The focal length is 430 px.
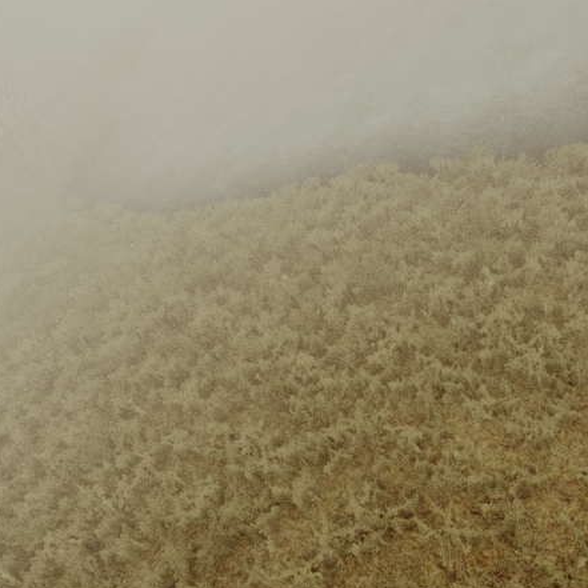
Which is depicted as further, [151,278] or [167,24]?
[167,24]

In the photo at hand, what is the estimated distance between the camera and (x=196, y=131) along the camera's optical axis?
61.0 feet

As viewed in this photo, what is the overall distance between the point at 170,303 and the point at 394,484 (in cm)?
570

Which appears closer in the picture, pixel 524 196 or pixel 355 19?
pixel 524 196

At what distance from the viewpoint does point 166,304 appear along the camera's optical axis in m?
9.05

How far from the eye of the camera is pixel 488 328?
5.86 meters

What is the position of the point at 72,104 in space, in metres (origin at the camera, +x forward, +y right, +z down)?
(27.41, -12.99, -11.17)

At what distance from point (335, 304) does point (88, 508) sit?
4.77 meters

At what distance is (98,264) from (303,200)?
578 cm

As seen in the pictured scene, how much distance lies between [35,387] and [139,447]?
11.4 ft

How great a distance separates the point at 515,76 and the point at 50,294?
536 inches

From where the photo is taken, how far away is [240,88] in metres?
21.2

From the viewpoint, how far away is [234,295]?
8.64m

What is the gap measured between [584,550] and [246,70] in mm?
24960

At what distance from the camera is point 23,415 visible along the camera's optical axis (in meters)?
8.58

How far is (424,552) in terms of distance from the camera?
4.35 meters

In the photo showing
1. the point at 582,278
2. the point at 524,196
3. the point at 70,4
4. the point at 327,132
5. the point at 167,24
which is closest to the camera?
the point at 582,278

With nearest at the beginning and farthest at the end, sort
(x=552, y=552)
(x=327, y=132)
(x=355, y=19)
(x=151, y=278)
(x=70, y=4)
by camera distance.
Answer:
(x=552, y=552) < (x=151, y=278) < (x=327, y=132) < (x=355, y=19) < (x=70, y=4)

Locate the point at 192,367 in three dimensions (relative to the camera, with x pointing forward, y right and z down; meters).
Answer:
(7.87, -1.80, 1.35)

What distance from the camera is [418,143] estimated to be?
11096 mm

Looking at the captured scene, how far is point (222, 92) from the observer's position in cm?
2179

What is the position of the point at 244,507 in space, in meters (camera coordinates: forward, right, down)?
(5.02, -0.57, 2.55)

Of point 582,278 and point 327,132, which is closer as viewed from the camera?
point 582,278
